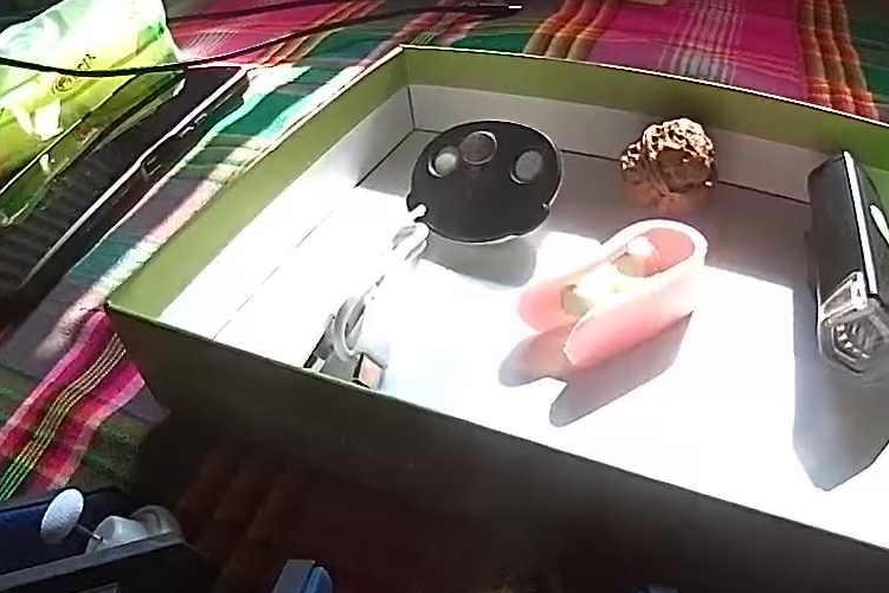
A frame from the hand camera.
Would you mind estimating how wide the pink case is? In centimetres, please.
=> about 2.5 centimeters
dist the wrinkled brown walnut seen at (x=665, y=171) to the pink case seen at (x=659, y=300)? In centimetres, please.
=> about 4.6 centimeters
